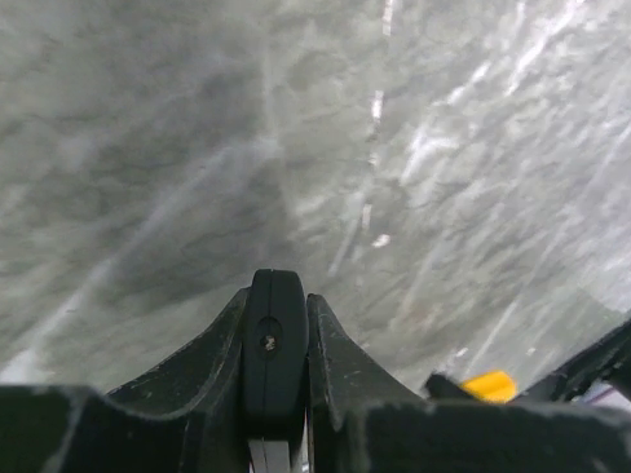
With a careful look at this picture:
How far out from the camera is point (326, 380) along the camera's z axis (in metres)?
0.08

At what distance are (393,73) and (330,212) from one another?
4.6cm

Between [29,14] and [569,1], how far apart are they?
6.32 inches

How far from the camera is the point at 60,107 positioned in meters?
0.10

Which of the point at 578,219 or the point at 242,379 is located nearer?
the point at 242,379

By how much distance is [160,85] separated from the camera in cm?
10.8

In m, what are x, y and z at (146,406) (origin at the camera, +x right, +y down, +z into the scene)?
(-0.023, 0.023, 0.068)

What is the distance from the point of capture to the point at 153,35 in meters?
0.10

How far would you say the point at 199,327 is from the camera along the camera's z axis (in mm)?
158

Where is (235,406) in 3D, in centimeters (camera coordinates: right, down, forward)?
(-1.4, 3.0, 8.9)

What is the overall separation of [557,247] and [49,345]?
0.26 metres

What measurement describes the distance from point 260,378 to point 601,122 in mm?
205

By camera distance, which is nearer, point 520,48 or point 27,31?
point 27,31

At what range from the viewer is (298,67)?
12.4cm

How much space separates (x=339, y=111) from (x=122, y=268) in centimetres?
7.1

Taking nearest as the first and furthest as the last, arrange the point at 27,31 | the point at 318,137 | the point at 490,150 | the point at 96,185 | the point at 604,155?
the point at 27,31 < the point at 96,185 < the point at 318,137 < the point at 490,150 < the point at 604,155

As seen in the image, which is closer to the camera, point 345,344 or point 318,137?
point 345,344

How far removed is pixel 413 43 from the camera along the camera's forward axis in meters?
0.14

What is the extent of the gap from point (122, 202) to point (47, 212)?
0.02 metres

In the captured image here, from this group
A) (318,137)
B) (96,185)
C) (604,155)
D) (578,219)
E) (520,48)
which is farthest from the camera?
(578,219)

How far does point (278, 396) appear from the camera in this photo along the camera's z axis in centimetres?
9.8

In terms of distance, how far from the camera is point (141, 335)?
14.6cm

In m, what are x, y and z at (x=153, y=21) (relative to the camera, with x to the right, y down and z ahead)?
(-0.032, -0.043, 0.099)
